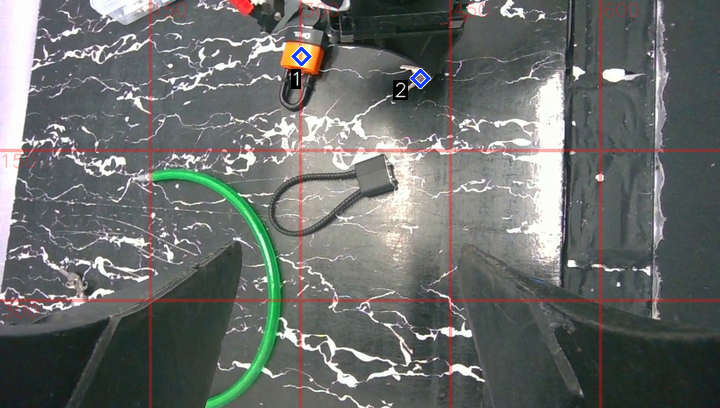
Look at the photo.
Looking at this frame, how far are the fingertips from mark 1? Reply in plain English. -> 29.5 cm.
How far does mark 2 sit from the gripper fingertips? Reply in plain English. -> Roughly 26.8 cm.
